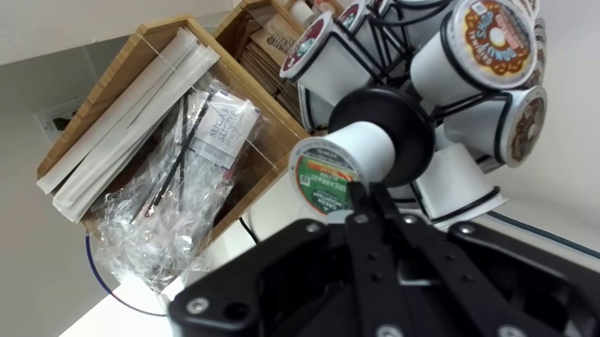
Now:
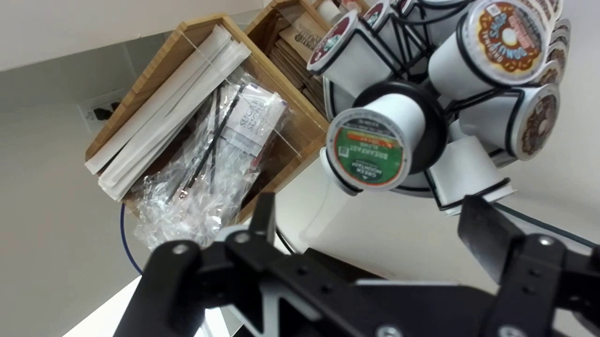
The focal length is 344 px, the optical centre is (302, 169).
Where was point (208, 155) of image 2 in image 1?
[176, 169]
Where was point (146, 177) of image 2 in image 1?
[107, 195]
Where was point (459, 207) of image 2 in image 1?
[449, 221]
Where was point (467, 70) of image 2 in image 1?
[453, 74]
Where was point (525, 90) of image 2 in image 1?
[512, 93]
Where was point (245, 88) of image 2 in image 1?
[215, 96]
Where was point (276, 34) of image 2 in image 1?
[247, 37]
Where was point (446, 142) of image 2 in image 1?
[432, 151]
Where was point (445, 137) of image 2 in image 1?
[432, 146]
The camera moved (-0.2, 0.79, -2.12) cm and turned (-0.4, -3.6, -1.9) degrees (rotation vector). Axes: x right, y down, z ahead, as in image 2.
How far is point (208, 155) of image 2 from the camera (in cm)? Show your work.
Match in image 1: (176, 169)
Lens distortion: small
Corrected for the turn = (176, 169) rotated by (0.4, 3.6, 1.9) degrees = (200, 163)
Disparity in x = 200 - 208 = -8 px, too small to triangulate
Estimated depth ≈ 35.2 cm
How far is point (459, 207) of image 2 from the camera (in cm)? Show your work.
Match in image 1: (449, 221)
Lens distortion: small
Corrected for the turn = (449, 221) rotated by (0.4, 3.6, 1.9) degrees = (473, 225)
Disparity in y = 225 - 207 = 18 px
Pixels from centre = 225 - 169 = 56 px
Depth = (focal length · move down - pixels from centre · move ahead) / disparity = (344 · 0.79 - 56 · (-2.12)) / 18 = (271.76 - (-118.72)) / 18 = 390.48 / 18 = 21.7 cm
